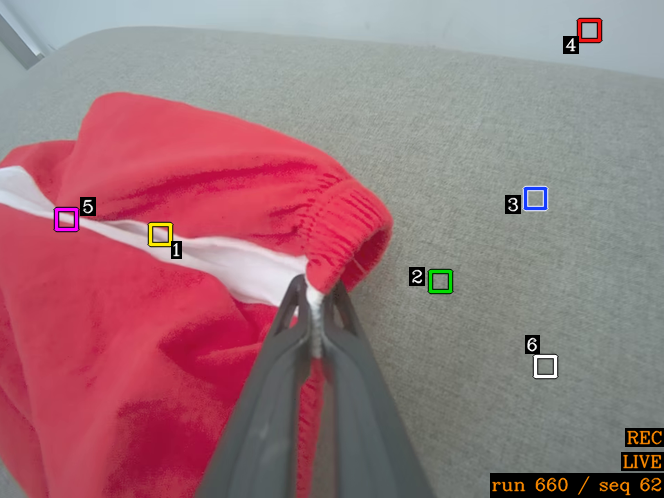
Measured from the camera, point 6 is 5 inches away.
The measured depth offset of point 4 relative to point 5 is 7 inches.
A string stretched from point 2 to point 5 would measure 7 inches.
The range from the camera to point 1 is 6 inches.
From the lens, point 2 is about 6 inches away.
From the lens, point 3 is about 6 inches away.
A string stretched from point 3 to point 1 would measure 7 inches.
